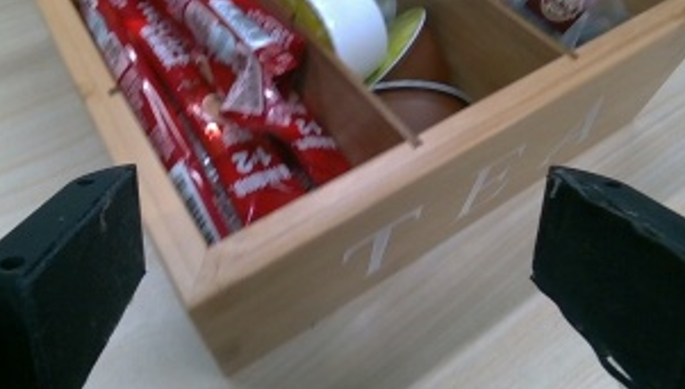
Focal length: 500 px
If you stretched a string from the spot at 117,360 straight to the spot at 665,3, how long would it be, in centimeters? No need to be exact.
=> I get 24 centimeters.
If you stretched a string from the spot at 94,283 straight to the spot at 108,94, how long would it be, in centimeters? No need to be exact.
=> I get 10 centimeters.
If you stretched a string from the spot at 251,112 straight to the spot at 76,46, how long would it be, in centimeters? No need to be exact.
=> I get 8 centimeters.
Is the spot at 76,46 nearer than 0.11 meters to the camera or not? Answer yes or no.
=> no
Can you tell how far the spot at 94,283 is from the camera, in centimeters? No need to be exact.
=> Depth: 7 centimeters.
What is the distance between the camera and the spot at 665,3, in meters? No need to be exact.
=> It's 0.19 meters away.
